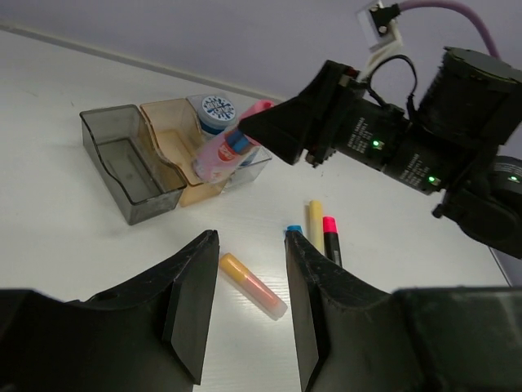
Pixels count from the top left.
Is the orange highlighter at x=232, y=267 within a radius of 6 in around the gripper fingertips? no
